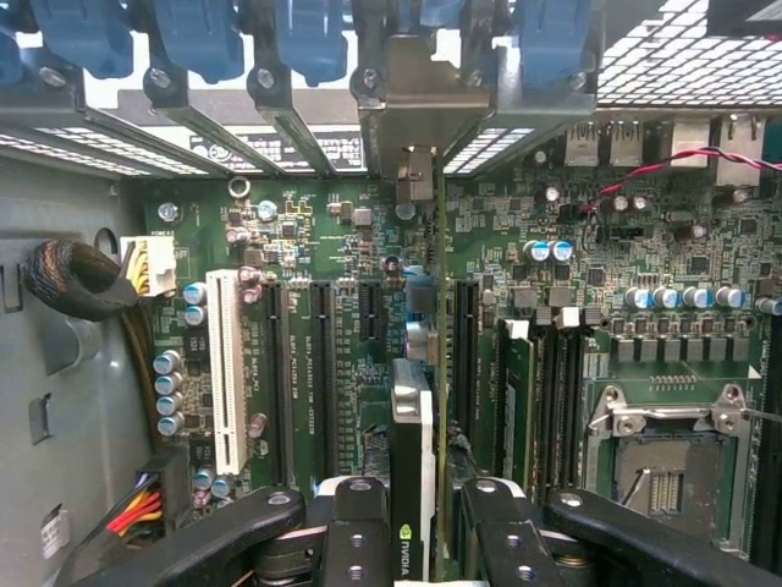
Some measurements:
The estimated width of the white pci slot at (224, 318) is 1.2 centimeters.
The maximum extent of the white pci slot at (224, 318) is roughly 8.6 centimeters.
